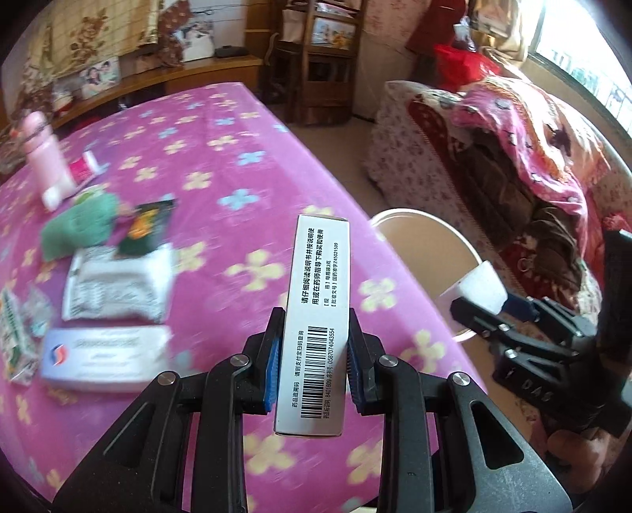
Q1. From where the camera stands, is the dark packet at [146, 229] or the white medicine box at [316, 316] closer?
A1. The closer one is the white medicine box.

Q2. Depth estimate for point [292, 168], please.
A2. That's 31.9 cm.

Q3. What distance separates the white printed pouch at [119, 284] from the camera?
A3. About 16.8 cm from the camera.

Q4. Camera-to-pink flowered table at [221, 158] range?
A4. Somewhere near 31.5 cm.

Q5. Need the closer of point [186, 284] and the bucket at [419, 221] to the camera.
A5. Point [186, 284] sits closer.

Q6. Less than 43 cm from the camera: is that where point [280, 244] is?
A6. yes

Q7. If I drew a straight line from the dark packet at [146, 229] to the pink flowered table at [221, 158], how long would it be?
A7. I'd say 17.5 cm.

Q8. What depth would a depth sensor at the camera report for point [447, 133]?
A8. Depth: 57.4 cm.

